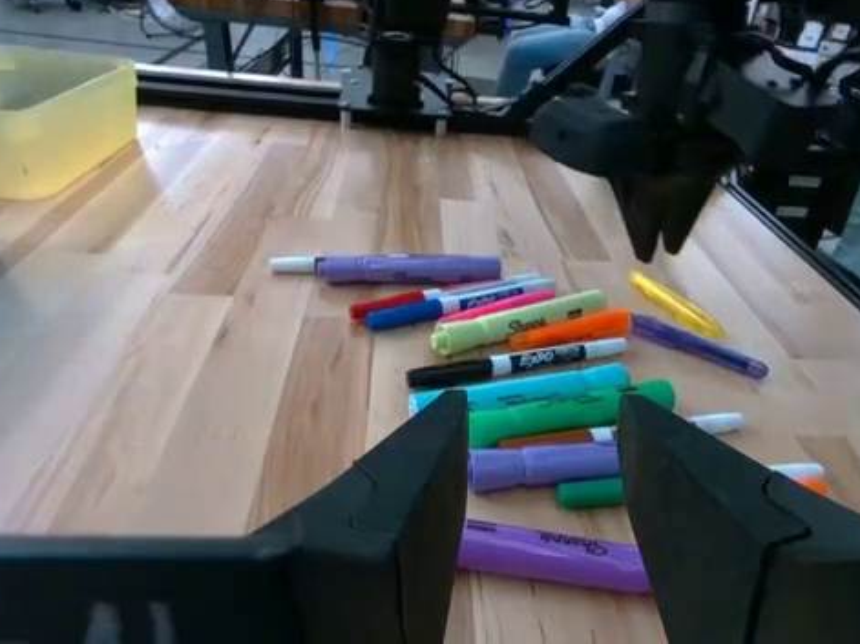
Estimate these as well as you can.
- If something struck the yellow marker at (669,300) on its right as seen in the photo, would the yellow marker at (669,300) move toward the middle or the edge of the frame? Return JSON.
- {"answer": "the middle"}
- If the gripper pushed the orange marker at (608,323) sideways away from itself, which way would the orange marker at (608,323) slide, left or right, from the camera's view? Return JSON.
- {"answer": "right"}
- If this photo were flipped upside down, would the yellow-green marker at (466,334) appear above the purple marker at (526,553)? Return JSON.
- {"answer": "no"}
- To shrink the gap between the purple marker at (526,553) and the yellow marker at (669,300), which way in the picture should the purple marker at (526,553) be slid, left or right? Return JSON.
- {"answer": "right"}
- Suppose a leash fixed at the camera lets a toy go as far as the yellow-green marker at (466,334) at most. Could the toy get to the purple marker at (526,553)? Return JSON.
- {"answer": "yes"}
- Suppose a light puff of air blows the yellow-green marker at (466,334) slightly toward the camera's left. Do the yellow-green marker at (466,334) and the orange marker at (608,323) end up further apart or closer together? Return JSON.
- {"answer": "further apart"}
